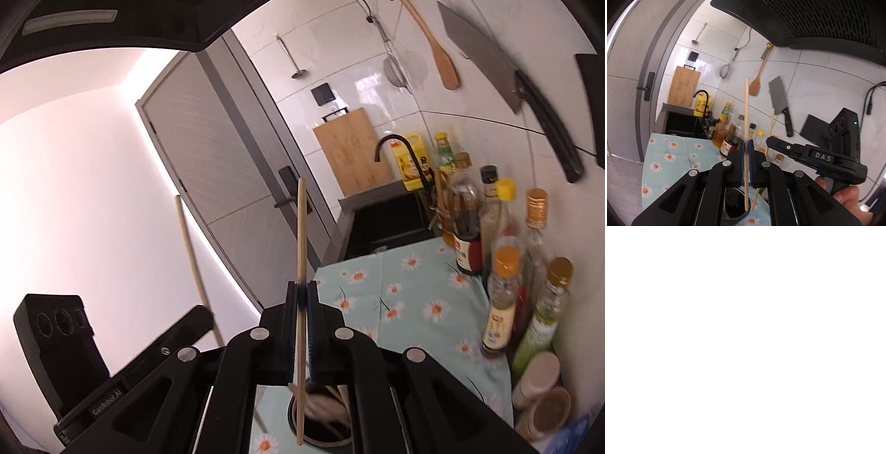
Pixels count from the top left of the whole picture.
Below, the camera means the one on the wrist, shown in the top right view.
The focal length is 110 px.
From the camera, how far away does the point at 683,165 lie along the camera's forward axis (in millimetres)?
386

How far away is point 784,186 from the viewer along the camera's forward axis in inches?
2.13

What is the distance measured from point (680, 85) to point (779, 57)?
2.848 feet

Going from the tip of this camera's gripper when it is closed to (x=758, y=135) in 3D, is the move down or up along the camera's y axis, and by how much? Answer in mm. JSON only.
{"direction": "down", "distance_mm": 53}

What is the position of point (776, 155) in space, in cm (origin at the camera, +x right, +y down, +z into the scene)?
(11.7, 15.7, 39.8)

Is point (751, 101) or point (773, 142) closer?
point (773, 142)

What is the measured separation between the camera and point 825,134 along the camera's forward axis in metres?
0.30

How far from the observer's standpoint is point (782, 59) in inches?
19.98

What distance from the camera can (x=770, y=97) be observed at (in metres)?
0.54

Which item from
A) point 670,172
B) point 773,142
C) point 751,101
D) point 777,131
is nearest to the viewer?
point 773,142

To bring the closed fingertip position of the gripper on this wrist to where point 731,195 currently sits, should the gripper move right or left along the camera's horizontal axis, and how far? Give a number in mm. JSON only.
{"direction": "left", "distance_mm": 40}

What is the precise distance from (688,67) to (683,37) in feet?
1.06

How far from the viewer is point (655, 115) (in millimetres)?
800

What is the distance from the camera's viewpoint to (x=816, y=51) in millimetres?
354

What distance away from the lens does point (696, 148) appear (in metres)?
0.55

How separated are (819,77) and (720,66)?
938 mm

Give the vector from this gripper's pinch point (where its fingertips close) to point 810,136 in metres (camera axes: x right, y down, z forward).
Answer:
(0.237, 0.041, 0.216)

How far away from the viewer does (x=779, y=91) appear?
19.01 inches

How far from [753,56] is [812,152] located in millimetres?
782

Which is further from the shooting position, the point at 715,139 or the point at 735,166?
the point at 715,139

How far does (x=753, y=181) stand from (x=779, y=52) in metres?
0.65

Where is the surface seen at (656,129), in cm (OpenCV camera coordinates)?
(-56.9, 8.5, 49.4)

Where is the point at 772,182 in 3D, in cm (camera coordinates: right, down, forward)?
(1.6, 4.3, 5.8)

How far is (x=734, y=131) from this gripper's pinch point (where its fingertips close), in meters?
0.45

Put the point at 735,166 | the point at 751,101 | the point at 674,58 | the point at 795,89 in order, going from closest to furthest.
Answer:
the point at 735,166 < the point at 795,89 < the point at 751,101 < the point at 674,58

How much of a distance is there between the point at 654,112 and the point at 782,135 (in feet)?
3.74

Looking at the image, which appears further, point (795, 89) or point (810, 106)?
point (795, 89)
